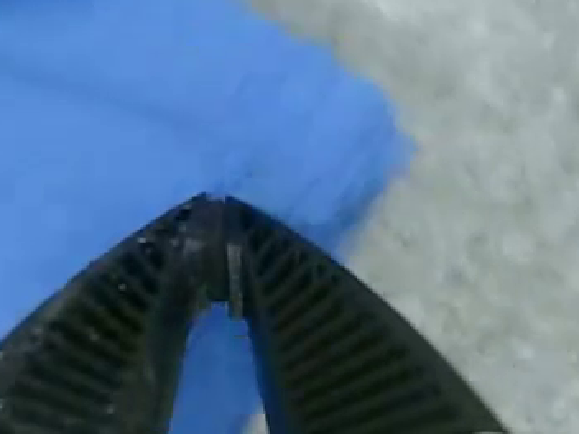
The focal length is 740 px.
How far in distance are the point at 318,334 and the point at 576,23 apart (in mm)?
101

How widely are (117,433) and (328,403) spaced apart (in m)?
0.025

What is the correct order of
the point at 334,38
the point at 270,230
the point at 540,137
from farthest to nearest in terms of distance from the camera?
the point at 540,137 → the point at 334,38 → the point at 270,230

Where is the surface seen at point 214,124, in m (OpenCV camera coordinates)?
(-0.015, -0.018, 0.145)

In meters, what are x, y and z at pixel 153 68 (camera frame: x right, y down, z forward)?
(-0.026, -0.028, 0.139)

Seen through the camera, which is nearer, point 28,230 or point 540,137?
point 28,230

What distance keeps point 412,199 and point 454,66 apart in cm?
3.0

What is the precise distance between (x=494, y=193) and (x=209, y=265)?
0.074 m

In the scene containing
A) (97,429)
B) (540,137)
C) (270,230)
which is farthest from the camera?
(540,137)

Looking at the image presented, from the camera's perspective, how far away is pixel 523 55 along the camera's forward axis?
16.2cm

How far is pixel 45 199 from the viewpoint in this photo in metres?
0.139

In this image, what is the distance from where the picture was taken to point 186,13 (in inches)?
5.42

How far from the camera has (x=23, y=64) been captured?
0.132 m

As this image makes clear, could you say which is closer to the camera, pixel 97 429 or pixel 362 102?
pixel 97 429

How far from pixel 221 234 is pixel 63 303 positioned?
33 mm

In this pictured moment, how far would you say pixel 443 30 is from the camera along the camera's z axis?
154 mm

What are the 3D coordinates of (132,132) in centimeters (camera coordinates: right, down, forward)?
(-3.0, -1.6, 14.1)

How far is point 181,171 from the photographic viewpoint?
145 millimetres

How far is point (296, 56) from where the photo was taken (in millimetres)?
146

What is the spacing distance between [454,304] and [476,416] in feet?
0.291

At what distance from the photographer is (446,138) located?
0.162 metres

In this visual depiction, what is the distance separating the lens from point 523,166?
17.1cm
